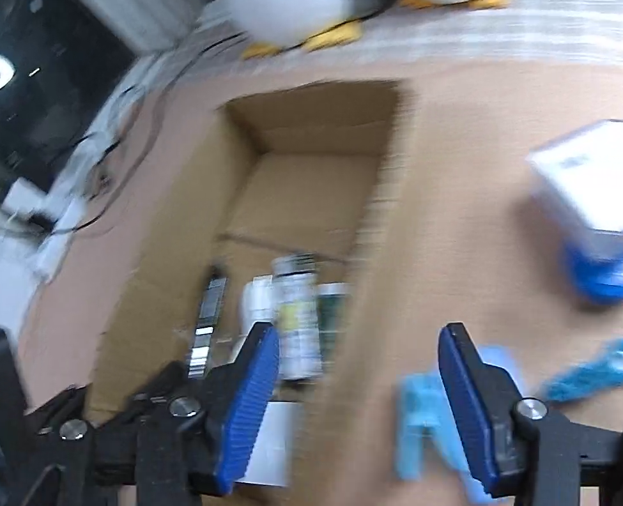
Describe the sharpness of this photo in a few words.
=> Blurry, with the gripper fingers sharper
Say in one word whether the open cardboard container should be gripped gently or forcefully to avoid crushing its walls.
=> Gently
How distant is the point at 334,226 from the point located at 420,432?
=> 13.7 centimetres.
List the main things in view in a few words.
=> Open cardboard box with small items, light-blue objects, blue-and-white object, cables, gripper fingers
